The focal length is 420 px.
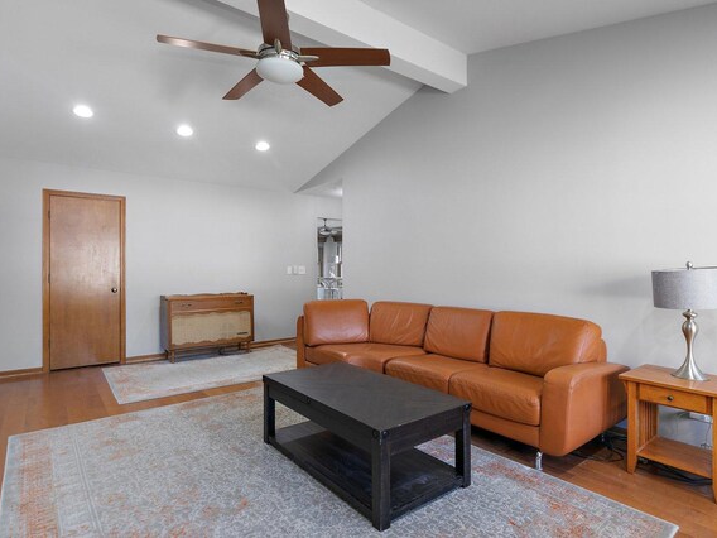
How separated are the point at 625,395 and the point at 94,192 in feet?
18.7

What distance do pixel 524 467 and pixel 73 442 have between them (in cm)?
293

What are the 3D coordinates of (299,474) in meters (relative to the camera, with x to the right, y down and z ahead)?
(-0.34, 1.17, 2.37)

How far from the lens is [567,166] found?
10.8ft

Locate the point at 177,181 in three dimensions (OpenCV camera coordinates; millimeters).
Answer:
(-2442, -1181, 5561)

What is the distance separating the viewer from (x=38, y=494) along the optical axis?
2.15 meters

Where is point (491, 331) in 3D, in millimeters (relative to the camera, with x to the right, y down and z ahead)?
(1095, 515, 3451)

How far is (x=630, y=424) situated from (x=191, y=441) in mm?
2767

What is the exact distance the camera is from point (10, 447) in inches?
107

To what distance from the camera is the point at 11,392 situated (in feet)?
13.0

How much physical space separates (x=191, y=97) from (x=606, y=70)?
354cm

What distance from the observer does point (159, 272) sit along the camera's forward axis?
543 cm

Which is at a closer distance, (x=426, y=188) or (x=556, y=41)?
(x=556, y=41)

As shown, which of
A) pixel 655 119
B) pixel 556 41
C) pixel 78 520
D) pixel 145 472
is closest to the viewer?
pixel 78 520

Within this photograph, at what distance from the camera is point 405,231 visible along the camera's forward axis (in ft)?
15.4

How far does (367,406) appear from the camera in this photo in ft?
7.23

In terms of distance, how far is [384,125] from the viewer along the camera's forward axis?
4917 millimetres

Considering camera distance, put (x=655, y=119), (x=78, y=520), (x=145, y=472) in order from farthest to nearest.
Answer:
1. (x=655, y=119)
2. (x=145, y=472)
3. (x=78, y=520)

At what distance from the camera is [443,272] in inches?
168

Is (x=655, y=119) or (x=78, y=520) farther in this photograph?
(x=655, y=119)

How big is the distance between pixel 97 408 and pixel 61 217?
2.50 m

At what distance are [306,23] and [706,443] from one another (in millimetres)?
3759

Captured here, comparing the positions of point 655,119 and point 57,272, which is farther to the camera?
point 57,272
